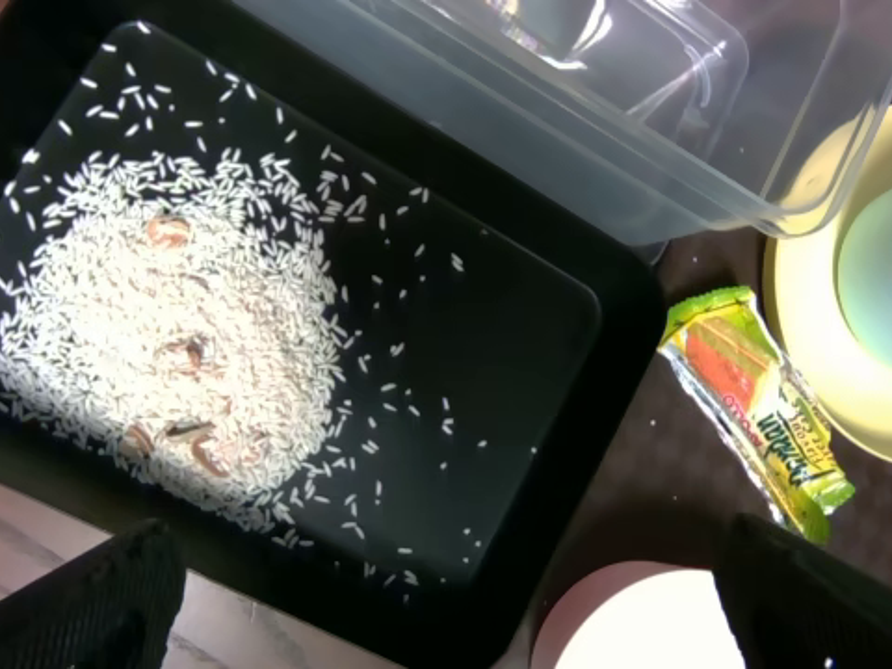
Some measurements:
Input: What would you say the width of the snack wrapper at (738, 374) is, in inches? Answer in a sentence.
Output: The true width of the snack wrapper at (738, 374) is 2.0 in.
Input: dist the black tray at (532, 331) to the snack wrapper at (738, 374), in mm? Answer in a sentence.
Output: Going straight from the black tray at (532, 331) to the snack wrapper at (738, 374) covers 107 mm.
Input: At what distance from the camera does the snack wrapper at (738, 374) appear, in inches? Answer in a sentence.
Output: Along the camera's viewing axis, the snack wrapper at (738, 374) is 11.6 in out.
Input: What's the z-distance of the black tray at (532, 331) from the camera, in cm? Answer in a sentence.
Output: Relative to the camera, the black tray at (532, 331) sits at a depth of 28.1 cm.
